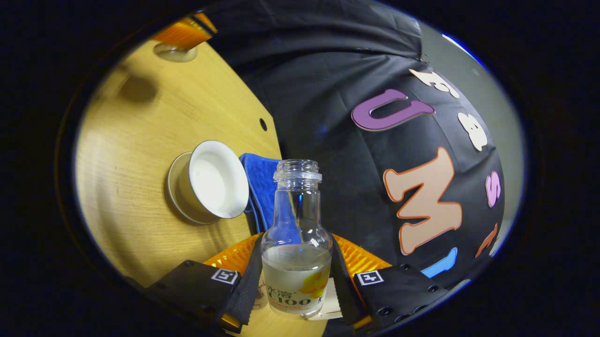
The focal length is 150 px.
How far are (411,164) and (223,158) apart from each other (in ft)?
1.836

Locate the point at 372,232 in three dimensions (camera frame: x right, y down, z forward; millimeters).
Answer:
(238, 231, 424)

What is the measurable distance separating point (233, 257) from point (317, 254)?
63 millimetres

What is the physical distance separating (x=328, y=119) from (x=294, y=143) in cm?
19.7

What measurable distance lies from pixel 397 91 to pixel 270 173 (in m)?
0.722

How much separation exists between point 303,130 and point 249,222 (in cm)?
52.6

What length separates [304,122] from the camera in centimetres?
66.5

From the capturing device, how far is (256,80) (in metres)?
0.732

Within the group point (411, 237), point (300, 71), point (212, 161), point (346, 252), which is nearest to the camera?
point (346, 252)

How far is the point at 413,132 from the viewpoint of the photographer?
447 millimetres

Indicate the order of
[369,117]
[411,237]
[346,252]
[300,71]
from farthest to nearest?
[300,71] > [369,117] > [411,237] > [346,252]

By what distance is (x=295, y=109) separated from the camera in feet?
2.323

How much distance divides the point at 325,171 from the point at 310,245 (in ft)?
1.539

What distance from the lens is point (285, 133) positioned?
691 mm

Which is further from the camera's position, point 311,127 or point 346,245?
point 311,127

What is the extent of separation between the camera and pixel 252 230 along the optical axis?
9.45 inches

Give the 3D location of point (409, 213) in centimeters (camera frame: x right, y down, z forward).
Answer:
(36.6, 15.7, 39.0)

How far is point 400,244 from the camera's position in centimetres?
37.2

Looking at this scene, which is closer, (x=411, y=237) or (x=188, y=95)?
(x=188, y=95)

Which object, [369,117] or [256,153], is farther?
[369,117]

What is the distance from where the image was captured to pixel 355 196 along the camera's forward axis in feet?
1.587

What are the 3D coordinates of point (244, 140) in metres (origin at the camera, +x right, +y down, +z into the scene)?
(-0.152, -0.095, 0.370)

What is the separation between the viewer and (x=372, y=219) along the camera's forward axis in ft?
1.436
